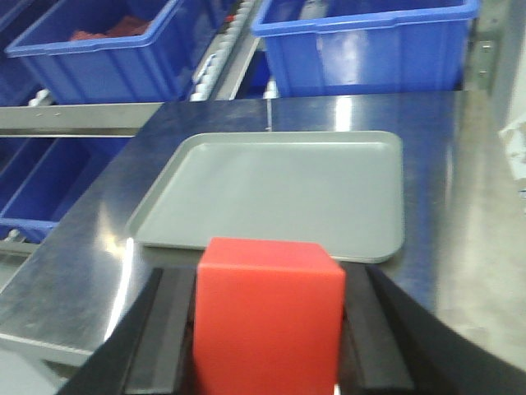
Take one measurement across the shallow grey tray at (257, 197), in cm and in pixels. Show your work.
Actual size ≈ 34.6 cm
Edges: (142, 200), (403, 195)
Size in the image = √((403 - 142)² + (200 - 195)²) = 261 px
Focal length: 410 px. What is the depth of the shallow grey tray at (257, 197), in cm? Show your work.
Depth = focal length × actual size / size in the image = 410 × 34.6 / 261 = 54.4 cm
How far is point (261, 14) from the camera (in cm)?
72.7
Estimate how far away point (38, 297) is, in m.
0.499
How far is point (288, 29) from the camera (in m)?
0.659
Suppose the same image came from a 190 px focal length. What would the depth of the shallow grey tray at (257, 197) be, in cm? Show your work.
Depth = focal length × actual size / size in the image = 190 × 34.6 / 261 = 25.2 cm
